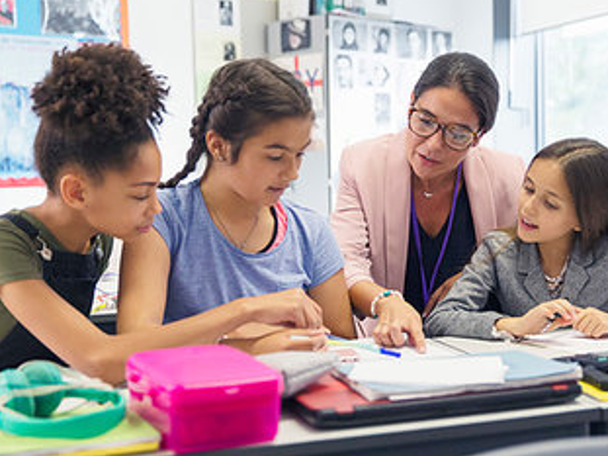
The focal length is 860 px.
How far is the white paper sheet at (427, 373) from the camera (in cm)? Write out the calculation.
Edges: (349, 371), (506, 371)
Actual span across the view ≈ 22.5 cm
Span in the image = 506 − 349 = 157 px
Distance from the camera = focal length × actual span ÷ span in the image = 860 × 22.5 ÷ 157 = 123.2 cm
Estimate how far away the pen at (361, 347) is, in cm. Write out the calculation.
Edges: (328, 342), (401, 352)
Actual span across the view ≈ 13.5 cm
Span in the image = √((401 − 328)² + (352 − 342)²) = 74 px
Distance from the camera = focal length × actual span ÷ span in the image = 860 × 13.5 ÷ 74 = 156.9 cm
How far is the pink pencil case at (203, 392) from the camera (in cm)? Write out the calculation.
Edges: (129, 398), (281, 398)
Actual span across the view ≈ 17.8 cm
Span in the image = 281 − 129 = 152 px
Distance from the camera = focal length × actual span ÷ span in the image = 860 × 17.8 ÷ 152 = 100.7 cm
